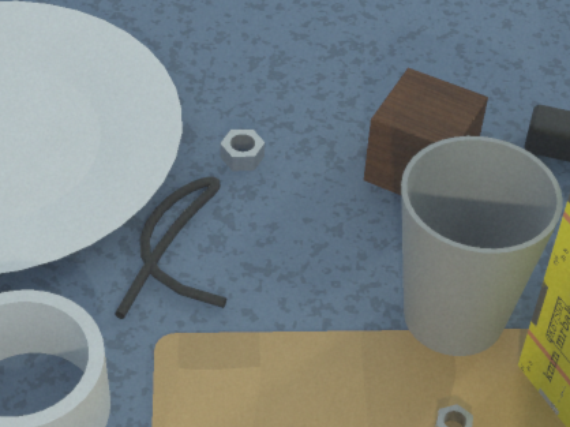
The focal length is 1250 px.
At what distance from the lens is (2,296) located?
692 millimetres

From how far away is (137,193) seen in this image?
79.3 cm

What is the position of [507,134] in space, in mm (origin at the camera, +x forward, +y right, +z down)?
(865, 154, -54)

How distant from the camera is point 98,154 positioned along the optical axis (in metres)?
0.831

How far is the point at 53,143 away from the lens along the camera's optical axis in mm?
837

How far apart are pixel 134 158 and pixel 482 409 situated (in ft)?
0.920

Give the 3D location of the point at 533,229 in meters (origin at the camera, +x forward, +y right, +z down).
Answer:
(0.703, 0.140, 0.009)

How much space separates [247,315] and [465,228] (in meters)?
0.140

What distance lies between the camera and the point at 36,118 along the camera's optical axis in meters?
0.853

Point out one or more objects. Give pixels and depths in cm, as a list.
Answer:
- nut [242, 142]: 84.2 cm
- cube [417, 124]: 78.5 cm

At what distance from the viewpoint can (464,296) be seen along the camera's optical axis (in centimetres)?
67.9

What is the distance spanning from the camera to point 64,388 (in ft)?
2.328

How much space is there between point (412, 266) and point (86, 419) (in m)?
0.196

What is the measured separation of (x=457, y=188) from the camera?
72.2 centimetres
